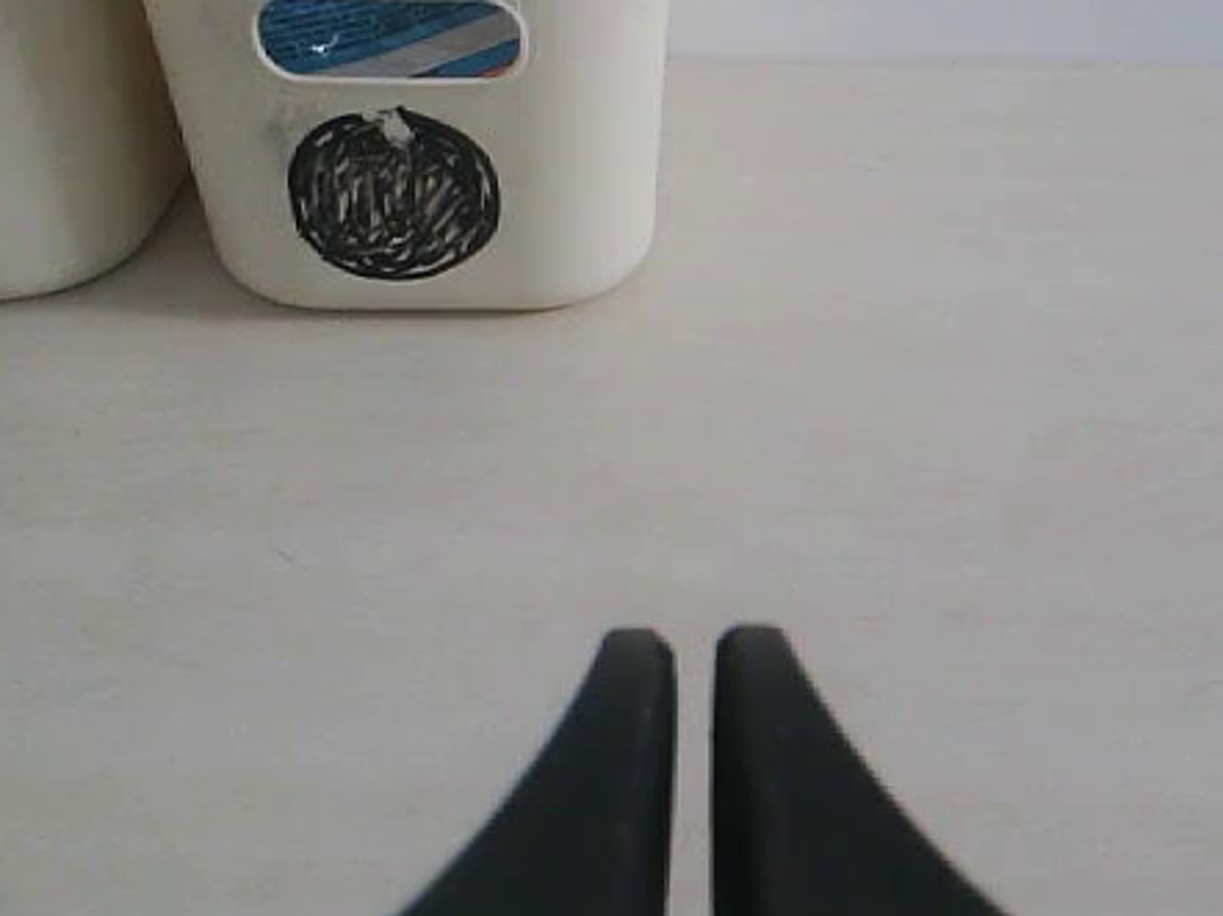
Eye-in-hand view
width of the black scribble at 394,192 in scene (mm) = 66
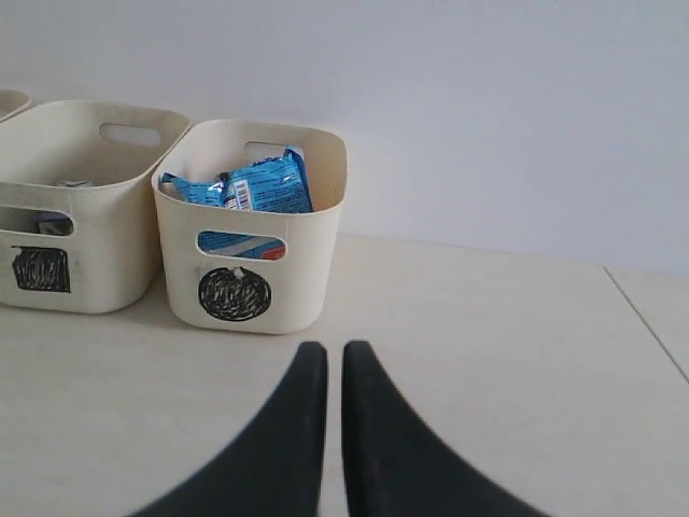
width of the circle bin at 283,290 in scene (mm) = 157
